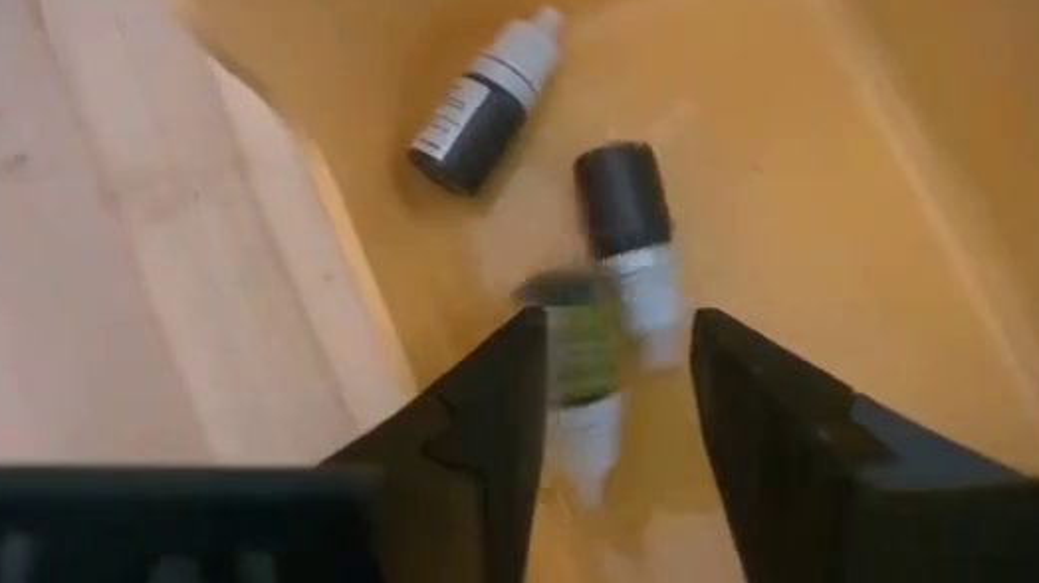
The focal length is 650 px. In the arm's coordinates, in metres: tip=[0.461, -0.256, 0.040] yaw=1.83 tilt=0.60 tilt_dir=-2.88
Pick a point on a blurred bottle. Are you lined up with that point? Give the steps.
Blurred bottle: pixel (581, 361)
Spot straight below the gripper: (608, 359)
Error right in the picture ≈ -0.005 m
Error up in the picture ≈ -0.001 m
Picture right, in the arm's axes = (cos(yaw), sin(yaw)) = (cos(1.83), sin(1.83)) = (-0.256, 0.967)
Picture up, in the arm's axes = (-sin(yaw), cos(yaw)) = (-0.967, -0.256)
Move = error right × picture right + error up × picture up = -0.005 × (-0.256, 0.967) + (-0.001) × (-0.967, -0.256) = (0.002, -0.005) m
New position = tip + move = (0.461, -0.256) + (0.002, -0.005) = (0.463, -0.261) m
Distance to move = √(0.002² + (-0.005)²) = 0.005 m
Lined up (within 0.02 m)? 0.005 < 0.02, so yes
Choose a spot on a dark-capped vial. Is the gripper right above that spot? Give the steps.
Dark-capped vial: pixel (629, 242)
Spot straight below the gripper: (608, 359)
Error right in the picture ≈ 0.005 m
Error up in the picture ≈ 0.026 m
Picture right, in the arm's axes = (cos(yaw), sin(yaw)) = (cos(1.83), sin(1.83)) = (-0.256, 0.967)
Picture up, in the arm's axes = (-sin(yaw), cos(yaw)) = (-0.967, -0.256)
Move = error right × picture right + error up × picture up = 0.005 × (-0.256, 0.967) + 0.026 × (-0.967, -0.256) = (-0.026, -0.002) m
New position = tip + move = (0.461, -0.256) + (-0.026, -0.002) = (0.435, -0.258) m
Distance to move = √((-0.026)² + (-0.002)²) = 0.026 m
Lined up (within 0.02 m)? 0.026 ≥ 0.02, so no
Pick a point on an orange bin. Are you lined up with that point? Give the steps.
Orange bin: pixel (817, 84)
Spot straight below the gripper: (608, 359)
Error right in the picture ≈ 0.053 m
Error up in the picture ≈ 0.069 m
Picture right, in the arm's axes = (cos(yaw), sin(yaw)) = (cos(1.83), sin(1.83)) = (-0.256, 0.967)
Picture up, in the arm's axes = (-sin(yaw), cos(yaw)) = (-0.967, -0.256)
Move = error right × picture right + error up × picture up = 0.053 × (-0.256, 0.967) + 0.069 × (-0.967, -0.256) = (-0.080, 0.034) m
New position = tip + move = (0.461, -0.256) + (-0.080, 0.034) = (0.381, -0.222) m
Distance to move = √((-0.080)² + 0.034²) = 0.087 m
Lined up (within 0.02 m)? 0.087 ≥ 0.02, so no
